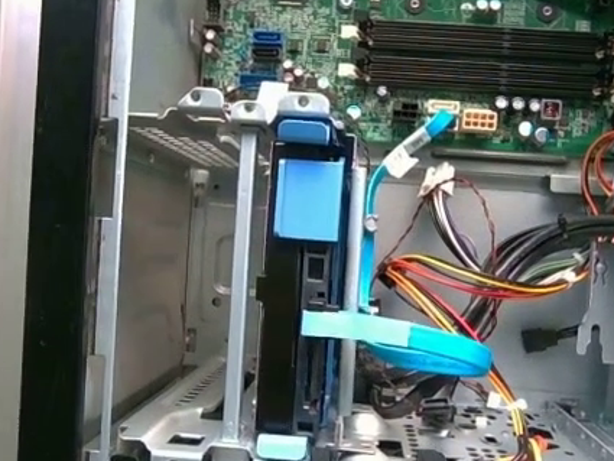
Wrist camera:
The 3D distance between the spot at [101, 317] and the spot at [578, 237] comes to 223 millimeters.
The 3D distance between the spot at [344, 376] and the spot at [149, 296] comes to 124 millimeters.
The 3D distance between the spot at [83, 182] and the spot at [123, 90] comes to 33 millimeters.
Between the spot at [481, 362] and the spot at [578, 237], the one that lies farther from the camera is the spot at [578, 237].
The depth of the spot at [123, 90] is 188 millimeters.
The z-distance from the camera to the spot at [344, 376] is 199 millimeters.
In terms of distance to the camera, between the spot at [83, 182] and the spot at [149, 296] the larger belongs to the spot at [149, 296].
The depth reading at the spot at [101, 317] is 187 millimeters.
